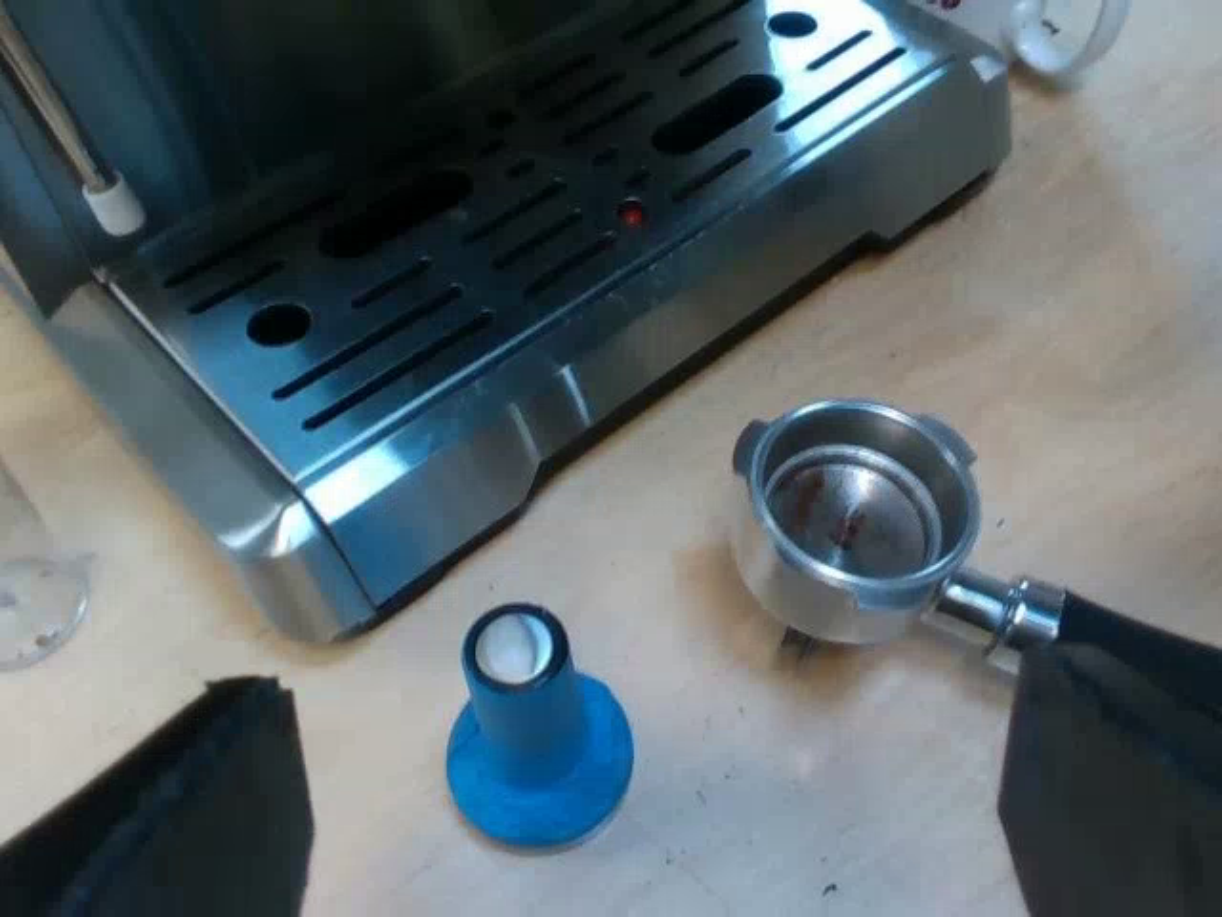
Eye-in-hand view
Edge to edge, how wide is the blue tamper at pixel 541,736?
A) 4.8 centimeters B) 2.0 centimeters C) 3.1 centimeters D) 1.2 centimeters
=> A
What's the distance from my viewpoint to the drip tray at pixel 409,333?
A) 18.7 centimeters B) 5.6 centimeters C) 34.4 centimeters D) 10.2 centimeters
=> C
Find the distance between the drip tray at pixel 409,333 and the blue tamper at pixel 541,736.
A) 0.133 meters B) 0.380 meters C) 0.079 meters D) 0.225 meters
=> A
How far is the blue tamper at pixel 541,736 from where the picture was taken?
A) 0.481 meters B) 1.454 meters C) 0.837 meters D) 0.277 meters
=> D
